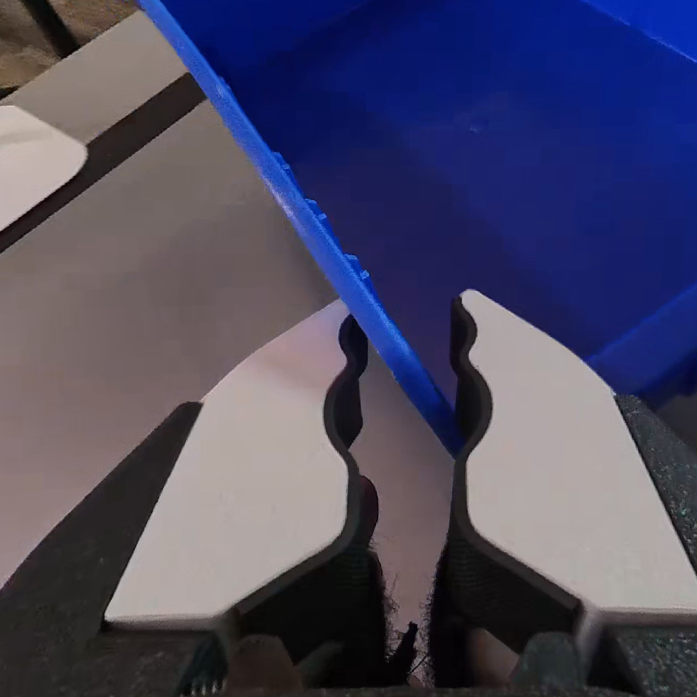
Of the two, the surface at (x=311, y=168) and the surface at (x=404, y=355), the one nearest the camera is the surface at (x=404, y=355).
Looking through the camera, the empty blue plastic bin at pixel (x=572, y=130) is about 23.7cm away.
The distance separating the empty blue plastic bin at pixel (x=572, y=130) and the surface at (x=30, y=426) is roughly 28.3cm.
